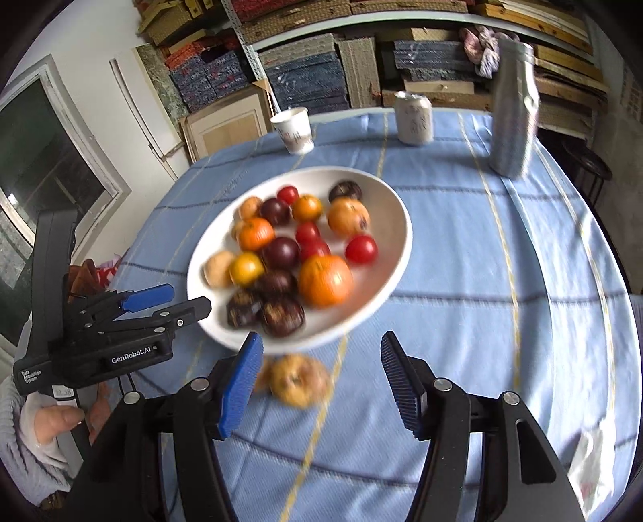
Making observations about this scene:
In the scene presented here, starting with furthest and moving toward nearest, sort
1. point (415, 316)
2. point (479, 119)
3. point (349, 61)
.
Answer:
point (349, 61) → point (479, 119) → point (415, 316)

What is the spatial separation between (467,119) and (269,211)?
1.414 feet

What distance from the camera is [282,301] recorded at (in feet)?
0.698

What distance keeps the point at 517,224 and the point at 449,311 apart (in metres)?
0.150

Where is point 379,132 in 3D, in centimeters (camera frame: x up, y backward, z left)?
(28.1, -42.5, -11.2)

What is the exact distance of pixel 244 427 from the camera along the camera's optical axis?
185mm

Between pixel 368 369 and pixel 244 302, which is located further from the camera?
pixel 244 302

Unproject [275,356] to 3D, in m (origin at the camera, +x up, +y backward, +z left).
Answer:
(-0.070, -0.198, 0.041)

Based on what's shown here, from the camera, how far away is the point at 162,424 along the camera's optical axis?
0.191ft

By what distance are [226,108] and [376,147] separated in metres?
1.159

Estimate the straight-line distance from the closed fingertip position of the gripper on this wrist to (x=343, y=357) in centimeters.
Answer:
8.3

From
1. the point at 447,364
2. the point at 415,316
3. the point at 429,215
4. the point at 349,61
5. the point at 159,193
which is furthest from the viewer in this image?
the point at 159,193

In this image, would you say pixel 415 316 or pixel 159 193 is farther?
pixel 159 193

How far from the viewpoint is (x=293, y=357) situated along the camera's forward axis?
0.178 m

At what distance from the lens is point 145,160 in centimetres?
106.4

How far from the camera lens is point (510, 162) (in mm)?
253

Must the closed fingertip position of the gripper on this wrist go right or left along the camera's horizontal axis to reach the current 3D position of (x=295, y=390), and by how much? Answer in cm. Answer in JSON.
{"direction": "left", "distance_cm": 2.1}

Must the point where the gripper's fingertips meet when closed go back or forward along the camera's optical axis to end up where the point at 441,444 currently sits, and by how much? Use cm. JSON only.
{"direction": "back", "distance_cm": 8.0}

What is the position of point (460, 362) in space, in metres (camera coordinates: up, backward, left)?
(-0.072, -0.170, -0.112)

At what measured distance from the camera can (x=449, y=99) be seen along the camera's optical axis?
0.861m

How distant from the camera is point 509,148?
23.9cm

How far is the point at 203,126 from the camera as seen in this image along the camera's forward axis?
1.156 meters

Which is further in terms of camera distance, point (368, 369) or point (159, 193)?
point (159, 193)

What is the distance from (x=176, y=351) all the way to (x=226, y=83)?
1.503 m

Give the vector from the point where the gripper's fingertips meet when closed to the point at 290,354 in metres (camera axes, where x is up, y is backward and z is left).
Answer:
(-0.025, -0.051, 0.026)

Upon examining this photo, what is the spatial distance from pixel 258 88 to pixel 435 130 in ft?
3.479

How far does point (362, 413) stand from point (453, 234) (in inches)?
7.99
